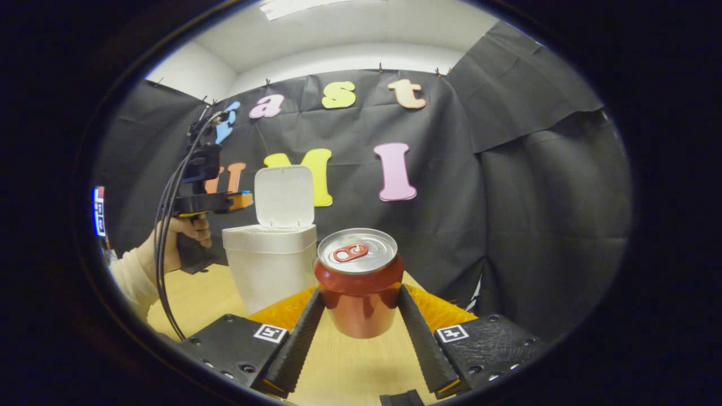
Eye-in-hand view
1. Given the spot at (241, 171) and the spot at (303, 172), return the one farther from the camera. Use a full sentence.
In this photo, of the spot at (241, 171) and the spot at (303, 172), the more distant one is the spot at (241, 171).
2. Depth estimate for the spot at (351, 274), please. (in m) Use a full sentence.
The spot at (351, 274) has a depth from the camera of 0.10 meters.
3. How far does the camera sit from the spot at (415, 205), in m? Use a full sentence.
The distance from the camera to the spot at (415, 205) is 0.78 meters.
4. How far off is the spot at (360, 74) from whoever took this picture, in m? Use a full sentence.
The camera sees the spot at (360, 74) at a depth of 0.85 meters.
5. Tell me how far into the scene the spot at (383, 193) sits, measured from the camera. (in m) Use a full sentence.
The scene depth at the spot at (383, 193) is 0.78 meters.
